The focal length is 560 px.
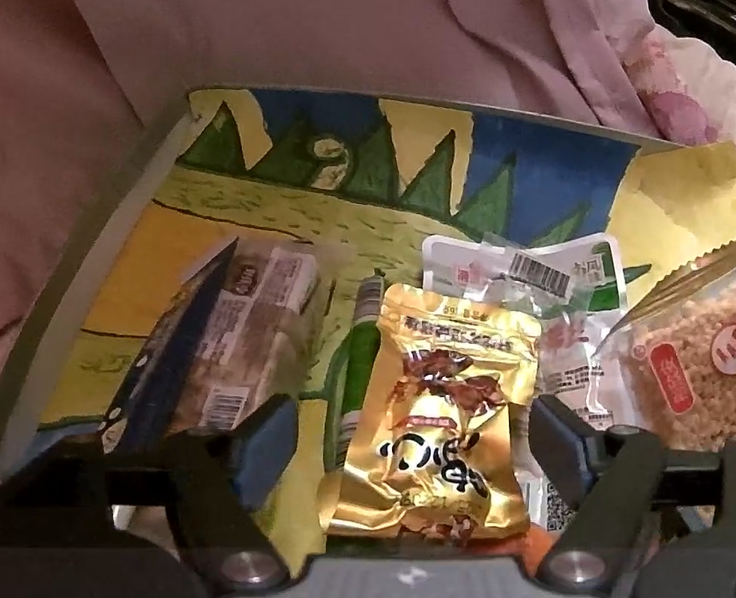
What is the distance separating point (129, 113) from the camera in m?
0.319

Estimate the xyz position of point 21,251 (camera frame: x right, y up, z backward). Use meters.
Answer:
(-0.194, 0.024, -0.266)

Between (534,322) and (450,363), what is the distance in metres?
0.044

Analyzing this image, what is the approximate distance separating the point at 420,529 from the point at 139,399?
0.323ft

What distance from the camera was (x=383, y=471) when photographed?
16.3 cm

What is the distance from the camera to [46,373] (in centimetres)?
21.8

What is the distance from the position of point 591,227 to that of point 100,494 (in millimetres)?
271

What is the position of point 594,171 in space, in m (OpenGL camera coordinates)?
(0.130, 0.073, -0.296)

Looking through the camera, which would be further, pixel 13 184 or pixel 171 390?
pixel 13 184

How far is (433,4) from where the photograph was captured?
32.1cm

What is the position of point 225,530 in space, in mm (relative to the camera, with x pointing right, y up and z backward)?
(-20, -32, -71)

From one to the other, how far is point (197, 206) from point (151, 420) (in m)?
0.158

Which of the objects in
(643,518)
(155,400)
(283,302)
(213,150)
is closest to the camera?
(643,518)

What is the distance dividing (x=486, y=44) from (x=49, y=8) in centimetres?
27.3

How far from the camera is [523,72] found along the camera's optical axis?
326 millimetres

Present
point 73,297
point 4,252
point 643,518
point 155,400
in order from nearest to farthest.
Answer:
point 643,518
point 155,400
point 73,297
point 4,252

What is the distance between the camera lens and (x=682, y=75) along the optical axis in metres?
0.313

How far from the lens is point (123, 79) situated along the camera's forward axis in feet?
0.998

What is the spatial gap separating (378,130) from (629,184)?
150 mm

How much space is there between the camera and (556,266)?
231 millimetres

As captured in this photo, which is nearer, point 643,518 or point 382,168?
point 643,518

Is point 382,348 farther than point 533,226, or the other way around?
point 533,226

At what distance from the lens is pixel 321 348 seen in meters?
0.232
